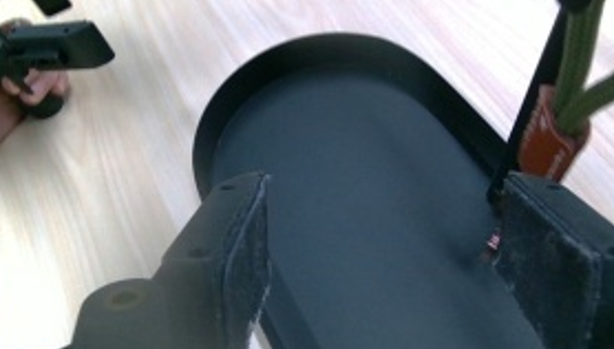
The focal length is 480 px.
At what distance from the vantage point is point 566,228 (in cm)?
7.5

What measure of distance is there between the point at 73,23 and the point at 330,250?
0.540 feet

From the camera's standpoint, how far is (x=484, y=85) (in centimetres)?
30.5

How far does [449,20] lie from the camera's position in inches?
13.21

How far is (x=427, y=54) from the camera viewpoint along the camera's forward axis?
0.323 metres

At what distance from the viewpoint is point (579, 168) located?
267 mm

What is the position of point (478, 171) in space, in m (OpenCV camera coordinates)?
(0.100, -0.002, 0.272)

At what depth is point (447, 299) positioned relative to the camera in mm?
239

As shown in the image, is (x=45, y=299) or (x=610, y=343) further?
(x=45, y=299)

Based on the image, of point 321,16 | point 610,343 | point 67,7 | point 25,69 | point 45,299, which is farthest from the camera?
point 321,16

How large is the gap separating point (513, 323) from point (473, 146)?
3.98 inches

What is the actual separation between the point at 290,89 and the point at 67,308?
18.2cm

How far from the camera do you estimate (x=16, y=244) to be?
0.962 ft

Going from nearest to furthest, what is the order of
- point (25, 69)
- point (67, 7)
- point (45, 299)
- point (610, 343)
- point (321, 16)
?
point (610, 343) → point (25, 69) → point (45, 299) → point (67, 7) → point (321, 16)

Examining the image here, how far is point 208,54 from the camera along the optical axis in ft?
1.144

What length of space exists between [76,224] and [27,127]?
0.090m

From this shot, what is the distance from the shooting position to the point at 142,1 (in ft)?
1.264

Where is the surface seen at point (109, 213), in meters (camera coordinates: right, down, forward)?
(-0.117, 0.023, 0.295)

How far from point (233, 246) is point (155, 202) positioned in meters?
0.231

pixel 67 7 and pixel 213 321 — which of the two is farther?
pixel 67 7

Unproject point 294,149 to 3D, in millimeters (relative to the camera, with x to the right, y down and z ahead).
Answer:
(-7, -16, 297)

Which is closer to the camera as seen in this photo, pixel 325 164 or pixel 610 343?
pixel 610 343
